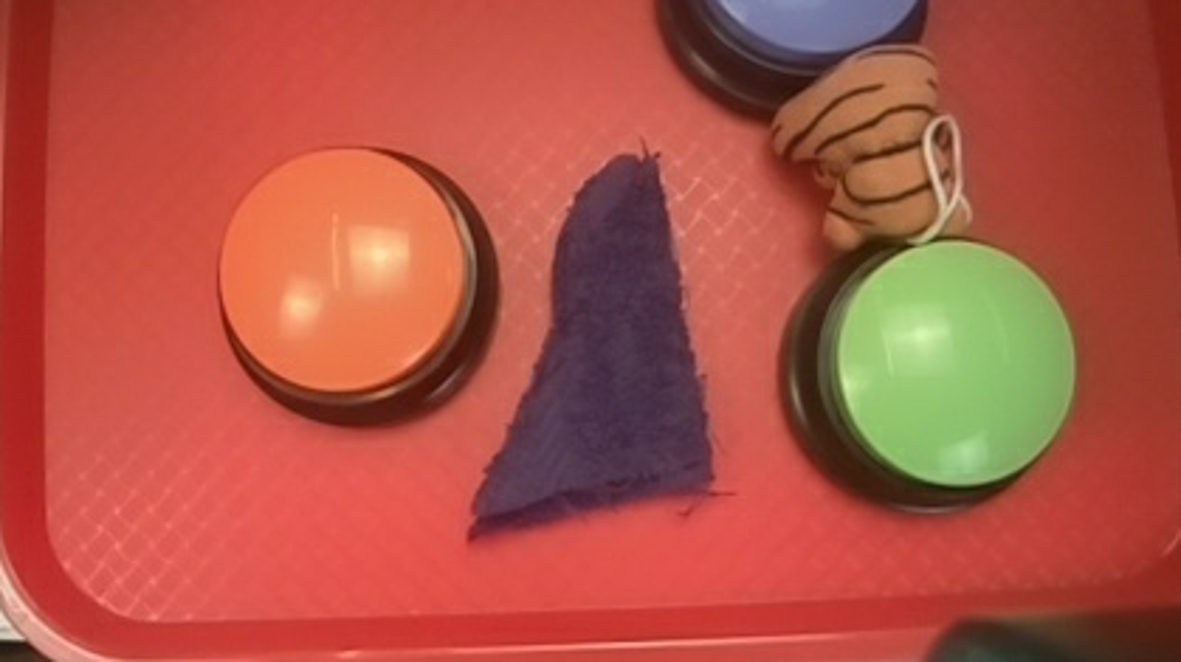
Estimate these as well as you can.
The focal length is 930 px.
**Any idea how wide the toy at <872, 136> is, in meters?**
0.042 m

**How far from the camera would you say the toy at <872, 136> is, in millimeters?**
260 mm

